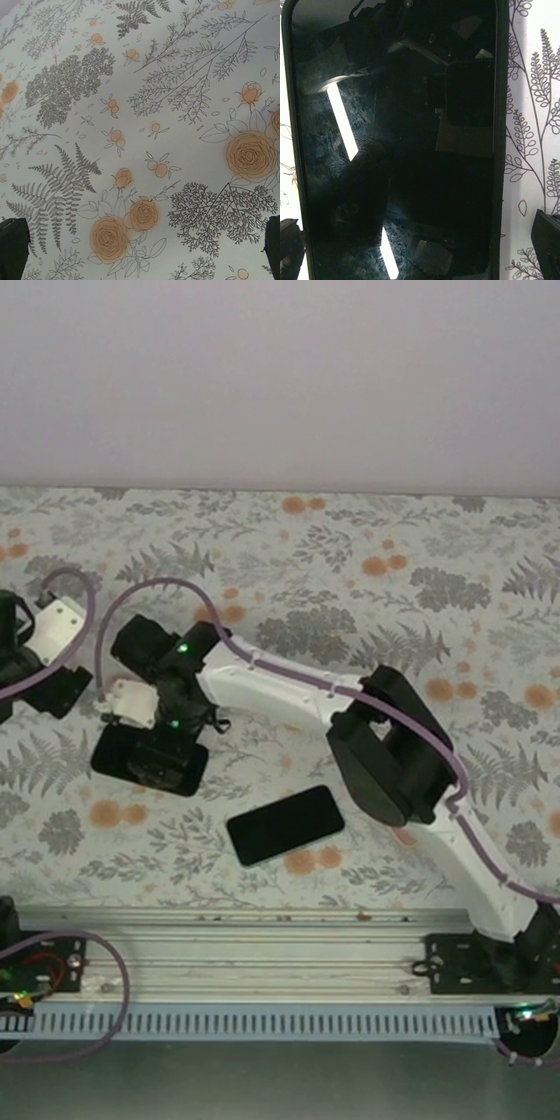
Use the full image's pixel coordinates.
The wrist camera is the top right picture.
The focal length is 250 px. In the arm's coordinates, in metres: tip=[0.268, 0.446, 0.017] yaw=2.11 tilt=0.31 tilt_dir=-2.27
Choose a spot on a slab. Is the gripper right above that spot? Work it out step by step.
Slab: at (397, 146)
Spot straight below the gripper: (424, 224)
Gap right in the image: about -0.010 m
Gap up in the image: about 0.032 m
Image right, in the arm's axes = (cos(yaw), sin(yaw)) = (cos(2.11), sin(2.11)) = (-0.513, 0.858)
Image up, in the arm's axes = (-sin(yaw), cos(yaw)) = (-0.858, -0.513)
Move = gap right * image right + gap up * image up = -0.010 * (-0.513, 0.858) + 0.032 * (-0.858, -0.513) = (-0.022, -0.025) m
New position = tip + move = (0.268, 0.446) + (-0.022, -0.025) = (0.246, 0.421) m
Length of the move = sqrt((-0.022)^2 + (-0.025)^2) = 0.033 m
Lined up (within 0.02 m)? 0.033 >= 0.02, so no
